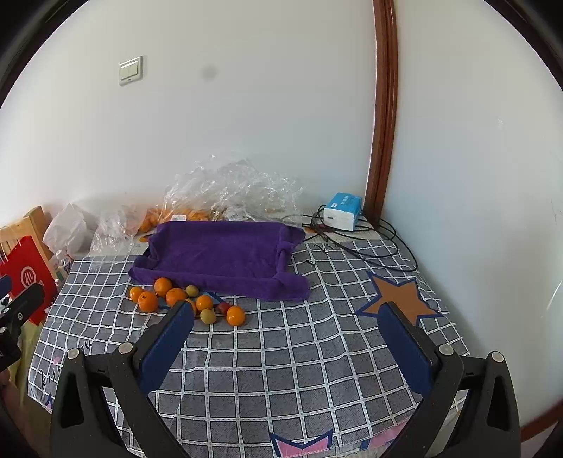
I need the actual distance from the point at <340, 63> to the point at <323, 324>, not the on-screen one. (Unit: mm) 700 mm
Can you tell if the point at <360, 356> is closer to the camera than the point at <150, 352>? no
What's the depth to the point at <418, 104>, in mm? 418 mm
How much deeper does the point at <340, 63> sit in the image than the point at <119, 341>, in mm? 215 mm
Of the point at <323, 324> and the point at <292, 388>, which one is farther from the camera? the point at <323, 324>
